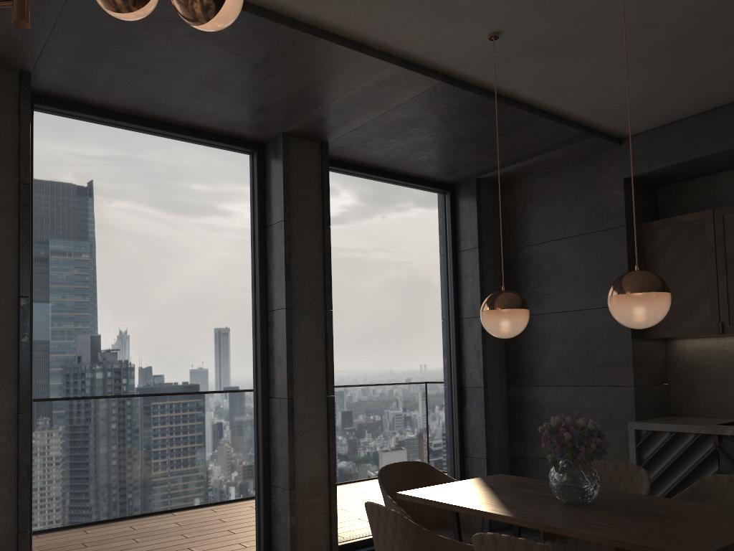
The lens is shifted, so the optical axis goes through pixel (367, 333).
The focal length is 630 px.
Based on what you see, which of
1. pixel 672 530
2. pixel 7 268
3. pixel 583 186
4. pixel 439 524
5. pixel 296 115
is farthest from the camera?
pixel 583 186

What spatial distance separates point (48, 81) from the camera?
3.48 meters

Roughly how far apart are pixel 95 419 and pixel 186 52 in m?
2.12

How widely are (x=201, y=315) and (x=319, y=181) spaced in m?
1.27

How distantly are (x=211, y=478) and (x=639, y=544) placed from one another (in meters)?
2.82

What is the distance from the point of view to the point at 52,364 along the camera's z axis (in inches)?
143

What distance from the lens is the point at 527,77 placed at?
3695mm

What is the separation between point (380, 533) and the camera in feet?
8.42

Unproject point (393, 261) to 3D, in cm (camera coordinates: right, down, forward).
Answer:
(22, -60, 523)

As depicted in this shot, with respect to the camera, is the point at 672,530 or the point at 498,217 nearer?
the point at 672,530

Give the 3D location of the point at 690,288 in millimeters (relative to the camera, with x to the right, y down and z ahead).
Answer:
(2286, -321, 4470)

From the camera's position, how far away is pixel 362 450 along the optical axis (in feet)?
16.1

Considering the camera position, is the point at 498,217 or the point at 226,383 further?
the point at 498,217

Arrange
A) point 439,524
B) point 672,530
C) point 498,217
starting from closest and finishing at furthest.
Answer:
point 672,530
point 439,524
point 498,217

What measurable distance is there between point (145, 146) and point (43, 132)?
1.93ft

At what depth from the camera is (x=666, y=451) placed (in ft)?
14.3

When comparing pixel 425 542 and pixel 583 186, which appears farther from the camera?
pixel 583 186

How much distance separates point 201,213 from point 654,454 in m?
3.52

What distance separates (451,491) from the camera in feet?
10.3

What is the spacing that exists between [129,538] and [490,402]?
3.05 metres

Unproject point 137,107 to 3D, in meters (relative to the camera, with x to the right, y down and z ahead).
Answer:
(-1.40, -1.37, 3.85)

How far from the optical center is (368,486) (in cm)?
493

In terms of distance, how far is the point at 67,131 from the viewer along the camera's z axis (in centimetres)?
375
